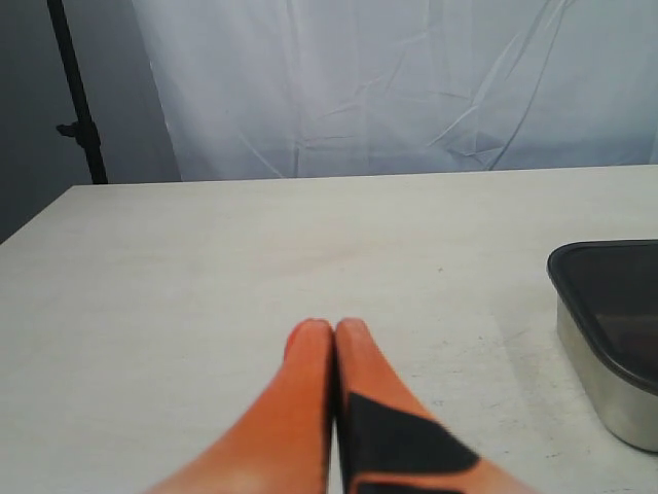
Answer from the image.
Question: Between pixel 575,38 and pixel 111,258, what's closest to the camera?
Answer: Pixel 111,258

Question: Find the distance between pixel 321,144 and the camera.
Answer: Approx. 0.751 m

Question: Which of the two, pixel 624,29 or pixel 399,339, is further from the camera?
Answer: Pixel 624,29

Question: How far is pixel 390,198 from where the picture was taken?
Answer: Approx. 0.627 m

